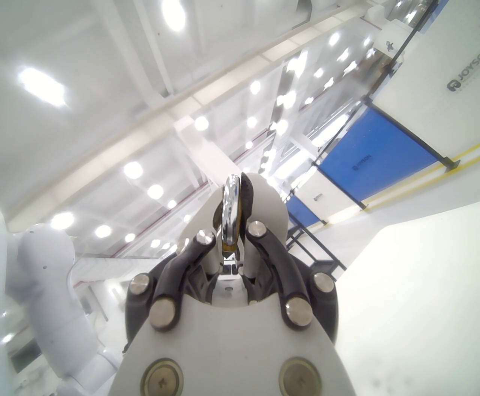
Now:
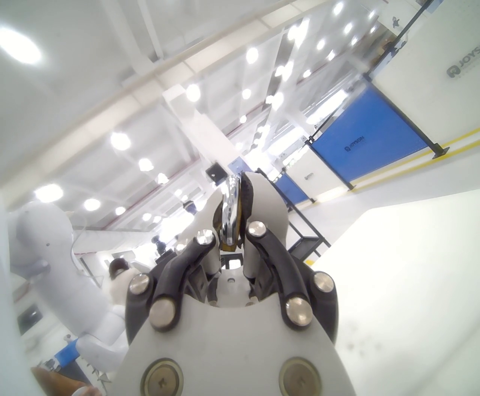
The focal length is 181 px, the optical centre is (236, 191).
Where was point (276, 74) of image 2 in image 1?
[277, 103]
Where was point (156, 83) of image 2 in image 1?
[168, 115]
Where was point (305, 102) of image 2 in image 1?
[309, 127]
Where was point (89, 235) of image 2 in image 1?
[98, 263]
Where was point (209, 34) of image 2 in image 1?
[215, 70]
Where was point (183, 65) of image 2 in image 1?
[191, 99]
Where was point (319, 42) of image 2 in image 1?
[318, 71]
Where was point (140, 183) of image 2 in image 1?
[150, 209]
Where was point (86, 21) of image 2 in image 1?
[103, 63]
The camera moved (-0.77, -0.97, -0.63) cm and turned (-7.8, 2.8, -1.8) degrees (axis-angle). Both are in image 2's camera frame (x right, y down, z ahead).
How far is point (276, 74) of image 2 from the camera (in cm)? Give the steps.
In image 1: (277, 103)
Lens distortion: small
With the camera's turn undone = (277, 103) rotated by (7.8, -2.8, 1.8) degrees = (274, 73)
Disparity in x = 274 − 276 = -2 px, too small to triangulate
Depth ≈ 363.2 cm
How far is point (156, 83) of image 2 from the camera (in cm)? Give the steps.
In image 1: (168, 115)
Lens distortion: small
With the camera's turn undone = (168, 115) rotated by (7.8, -2.8, 1.8) degrees = (155, 80)
Disparity in y = 80 − 83 = -3 px, too small to triangulate
Depth ≈ 208.9 cm
